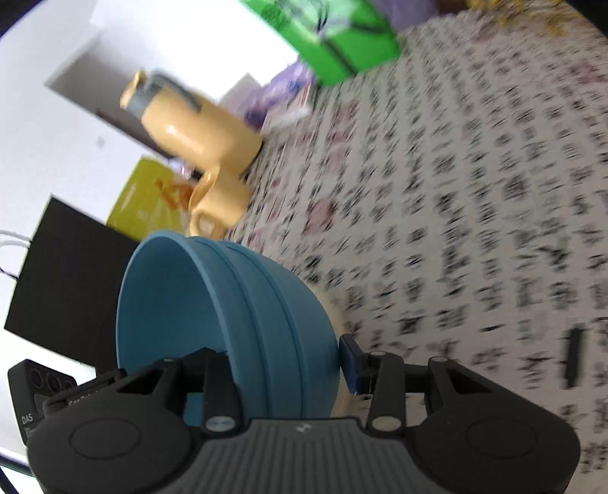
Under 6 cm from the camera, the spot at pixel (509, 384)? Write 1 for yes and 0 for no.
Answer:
0
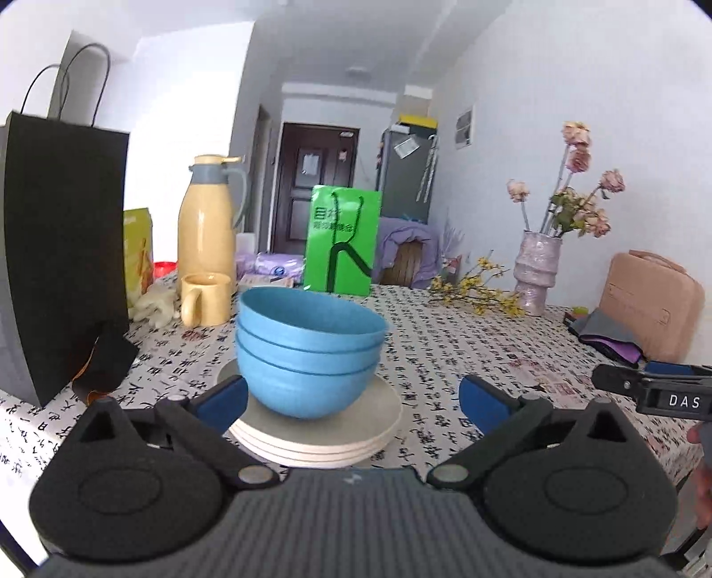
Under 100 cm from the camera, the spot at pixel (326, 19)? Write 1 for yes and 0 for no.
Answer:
0
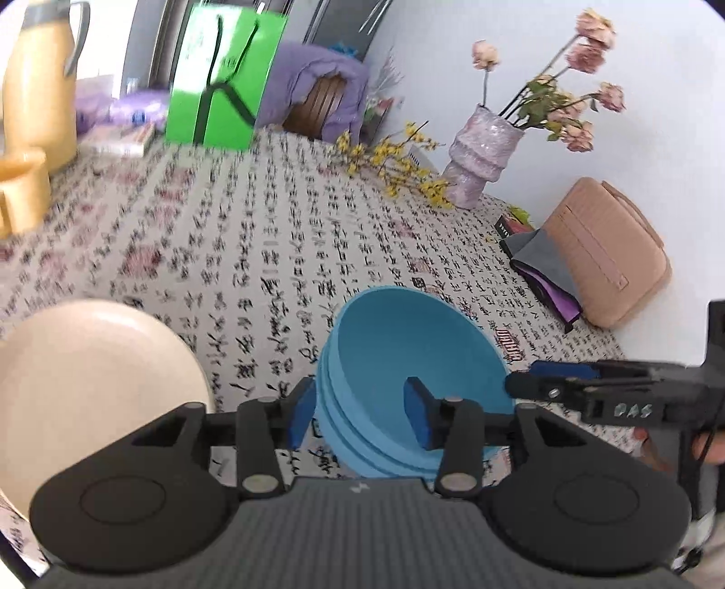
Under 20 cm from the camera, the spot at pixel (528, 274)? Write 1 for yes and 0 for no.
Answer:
0
